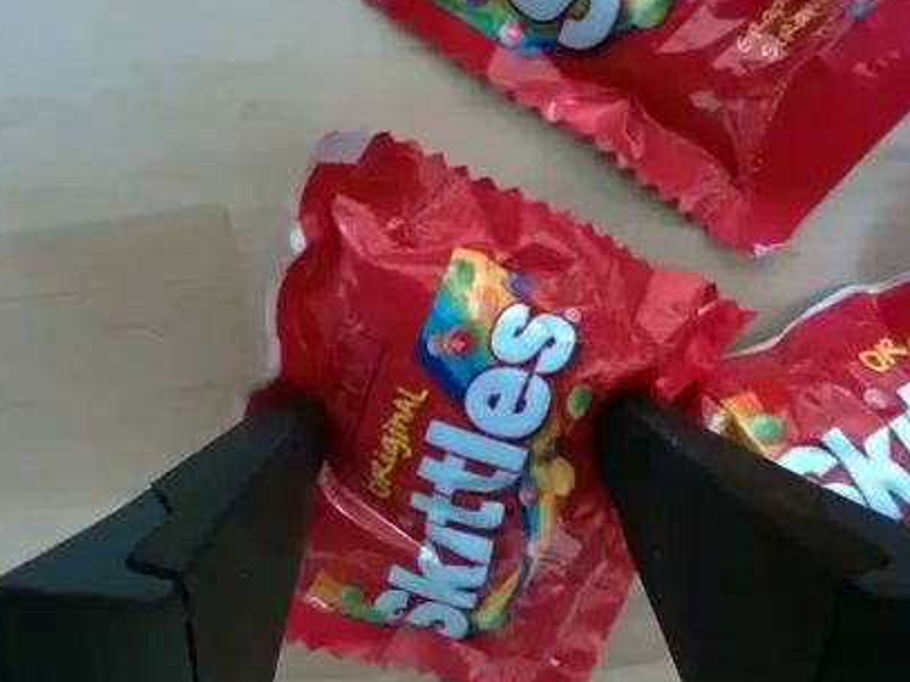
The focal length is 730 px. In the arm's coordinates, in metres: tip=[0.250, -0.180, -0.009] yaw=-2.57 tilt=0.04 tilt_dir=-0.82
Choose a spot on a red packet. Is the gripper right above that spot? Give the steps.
Red packet: pixel (448, 463)
Spot straight below the gripper: (480, 436)
Gap right in the image ≈ -0.006 m
Gap up in the image ≈ 0.002 m
Image right, in the arm's axes = (cos(yaw), sin(yaw)) = (cos(-2.57), sin(-2.57)) = (-0.841, -0.541)
Image up, in the arm's axes = (-sin(yaw), cos(yaw)) = (0.541, -0.841)
Move = gap right × image right + gap up × image up = -0.006 × (-0.841, -0.541) + 0.002 × (0.541, -0.841) = (0.006, 0.002) m
Target = tip + move = (0.250, -0.180) + (0.006, 0.002) = (0.256, -0.178) m
Length of the move = √(0.006² + 0.002²) = 0.006 m
Lined up (within 0.02 m)? 0.006 < 0.02, so yes
